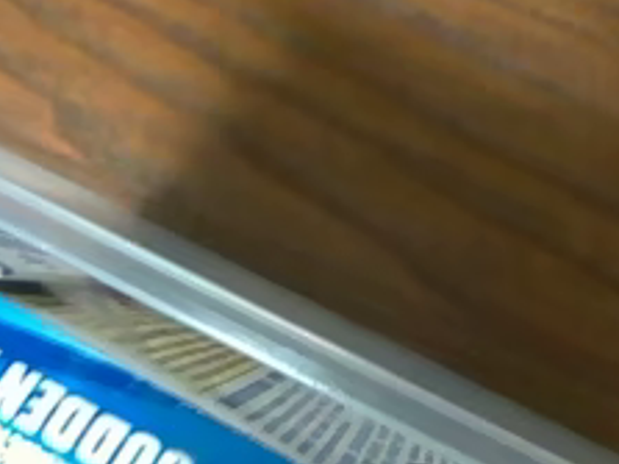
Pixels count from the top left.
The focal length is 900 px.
Depth reading at point column 437, row 179? roughly 8.1 in
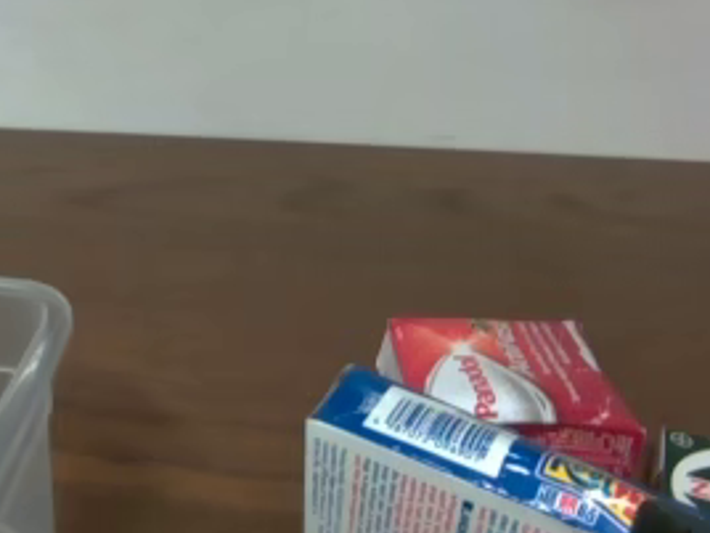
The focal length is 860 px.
Depth reading at point column 629, row 380? roughly 16.3 in
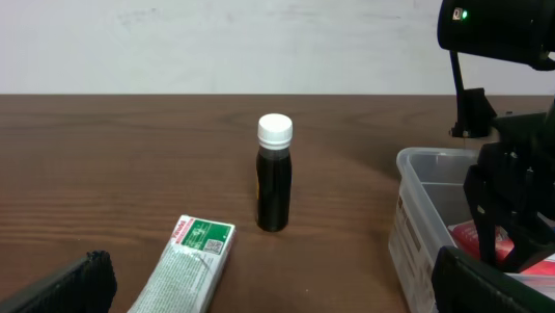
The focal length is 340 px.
Depth reading at point column 127, row 182? roughly 15.4 in
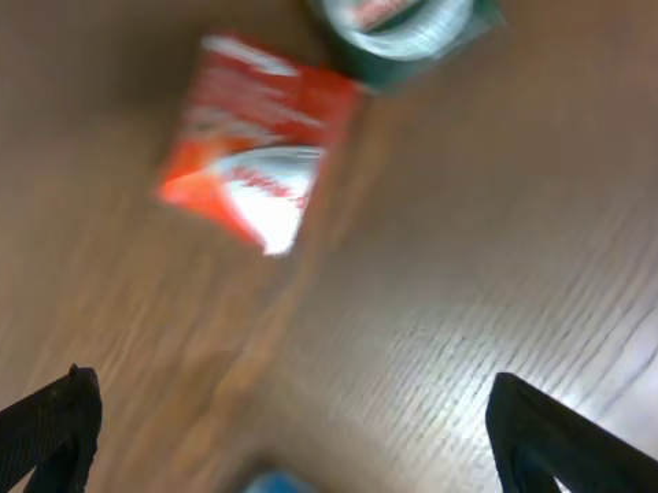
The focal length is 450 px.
Depth reading at point column 616, row 415? roughly 9.3 in
